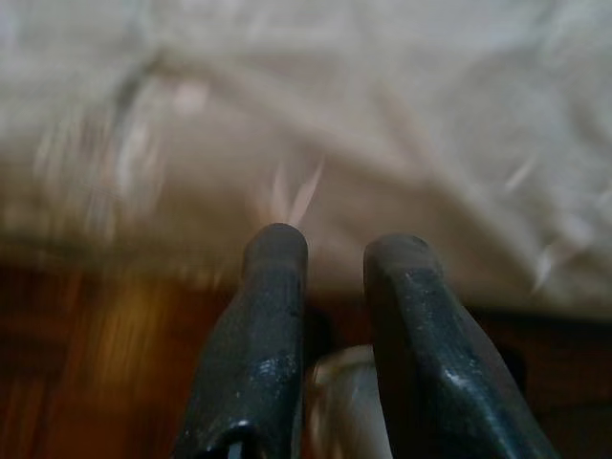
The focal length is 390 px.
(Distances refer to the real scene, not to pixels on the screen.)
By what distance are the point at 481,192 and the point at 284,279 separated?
0.203m

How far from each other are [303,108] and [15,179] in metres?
0.196

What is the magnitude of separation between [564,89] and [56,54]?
0.329 m

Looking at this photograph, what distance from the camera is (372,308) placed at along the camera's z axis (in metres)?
0.087

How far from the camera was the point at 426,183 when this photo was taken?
0.238 meters

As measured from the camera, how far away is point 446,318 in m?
0.061

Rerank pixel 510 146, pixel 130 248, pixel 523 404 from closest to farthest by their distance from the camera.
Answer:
pixel 523 404
pixel 510 146
pixel 130 248

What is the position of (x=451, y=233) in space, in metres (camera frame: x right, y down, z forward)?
(0.094, 0.002, 0.245)

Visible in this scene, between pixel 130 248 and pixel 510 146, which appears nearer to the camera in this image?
pixel 510 146

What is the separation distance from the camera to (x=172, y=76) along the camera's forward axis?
0.248m

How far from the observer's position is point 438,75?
24.3 cm

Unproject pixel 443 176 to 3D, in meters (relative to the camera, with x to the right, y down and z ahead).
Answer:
(0.086, -0.034, 0.237)

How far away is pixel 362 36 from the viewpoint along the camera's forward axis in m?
0.247

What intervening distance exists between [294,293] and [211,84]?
0.702ft

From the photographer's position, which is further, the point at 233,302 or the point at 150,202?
the point at 150,202

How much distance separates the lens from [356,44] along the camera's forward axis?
0.807 ft

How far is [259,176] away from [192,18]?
115 millimetres

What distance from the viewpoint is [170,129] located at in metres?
0.247

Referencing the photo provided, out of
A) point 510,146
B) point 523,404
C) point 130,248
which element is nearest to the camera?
point 523,404

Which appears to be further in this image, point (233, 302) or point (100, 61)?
point (100, 61)

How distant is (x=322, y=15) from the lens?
0.249 meters

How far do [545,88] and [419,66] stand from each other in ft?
0.272

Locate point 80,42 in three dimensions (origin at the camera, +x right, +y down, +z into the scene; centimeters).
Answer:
(-14.6, -12.3, 24.8)
